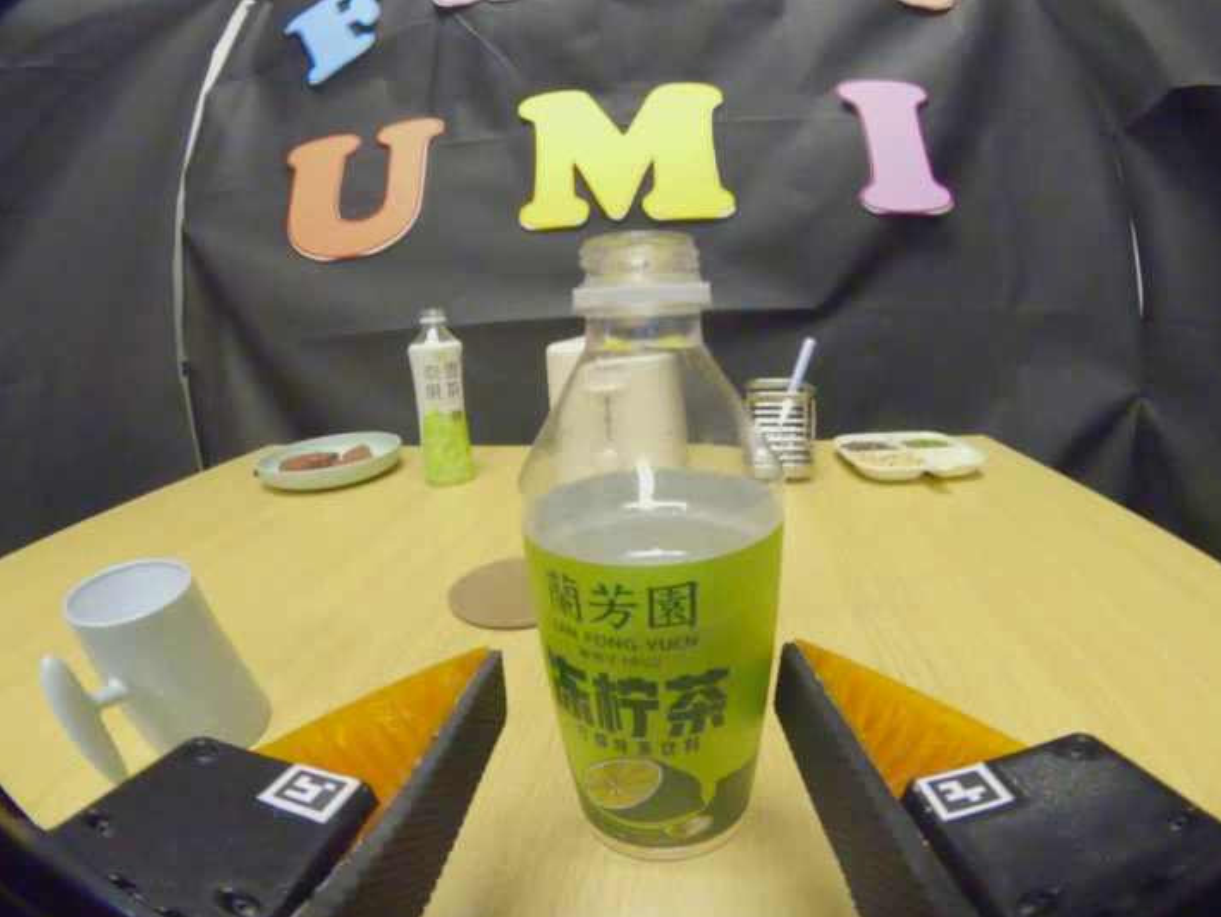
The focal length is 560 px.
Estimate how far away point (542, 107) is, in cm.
70.2
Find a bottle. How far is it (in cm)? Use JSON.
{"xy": [650, 473], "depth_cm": 10.0}
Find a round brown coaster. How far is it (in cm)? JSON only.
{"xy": [489, 599], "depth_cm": 31.4}
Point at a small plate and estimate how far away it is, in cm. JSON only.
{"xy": [313, 479], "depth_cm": 52.9}
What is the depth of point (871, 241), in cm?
69.0
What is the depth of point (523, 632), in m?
0.283
